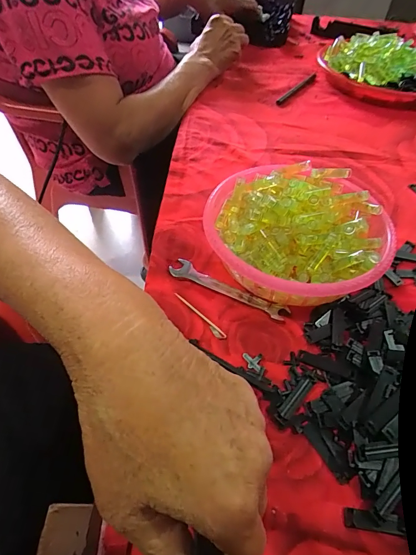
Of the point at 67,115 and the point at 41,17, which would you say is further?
the point at 67,115

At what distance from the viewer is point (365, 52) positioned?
66.1 centimetres

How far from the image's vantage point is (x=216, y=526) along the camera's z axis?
14.4 centimetres

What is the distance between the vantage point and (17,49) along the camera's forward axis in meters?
0.442

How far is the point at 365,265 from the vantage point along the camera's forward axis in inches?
12.29

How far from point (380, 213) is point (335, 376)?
0.162m

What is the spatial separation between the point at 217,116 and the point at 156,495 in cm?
51.9

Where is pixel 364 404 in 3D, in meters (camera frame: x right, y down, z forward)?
(0.112, 0.091, 0.258)

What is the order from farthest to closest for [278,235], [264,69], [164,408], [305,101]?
[264,69] > [305,101] > [278,235] > [164,408]

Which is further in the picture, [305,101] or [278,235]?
[305,101]

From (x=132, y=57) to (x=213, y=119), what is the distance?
0.506 feet

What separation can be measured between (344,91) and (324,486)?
0.609 m

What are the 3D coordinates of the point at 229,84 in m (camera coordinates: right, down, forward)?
(0.038, -0.332, 0.620)

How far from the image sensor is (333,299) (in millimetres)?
321

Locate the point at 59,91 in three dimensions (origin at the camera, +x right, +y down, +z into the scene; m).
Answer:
(-0.192, -0.240, 0.465)

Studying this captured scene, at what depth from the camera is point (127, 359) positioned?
147 mm

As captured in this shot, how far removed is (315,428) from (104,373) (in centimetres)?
17.9

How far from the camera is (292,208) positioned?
343 mm

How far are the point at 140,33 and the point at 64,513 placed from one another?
1.980ft

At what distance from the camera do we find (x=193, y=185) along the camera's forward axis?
1.420ft

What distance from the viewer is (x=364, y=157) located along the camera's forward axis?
0.490 meters

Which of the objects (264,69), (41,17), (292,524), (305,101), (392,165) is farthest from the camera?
(264,69)

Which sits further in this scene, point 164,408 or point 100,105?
point 100,105
